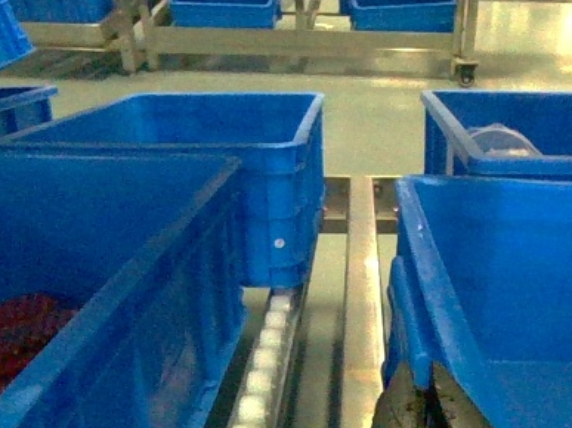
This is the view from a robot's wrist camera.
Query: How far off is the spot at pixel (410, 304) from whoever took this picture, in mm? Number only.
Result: 297
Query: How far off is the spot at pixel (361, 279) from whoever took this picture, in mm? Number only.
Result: 636
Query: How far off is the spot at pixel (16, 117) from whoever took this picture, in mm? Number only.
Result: 949
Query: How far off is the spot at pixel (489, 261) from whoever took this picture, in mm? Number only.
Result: 462
